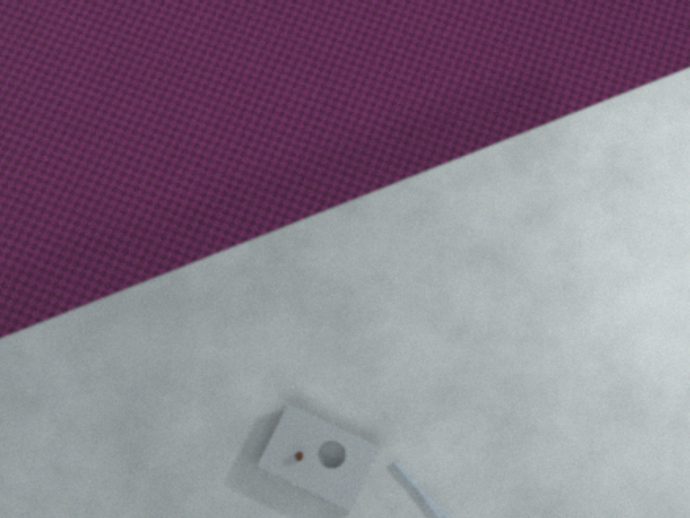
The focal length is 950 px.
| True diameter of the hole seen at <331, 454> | 1 inch |
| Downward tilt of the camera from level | 70 deg |
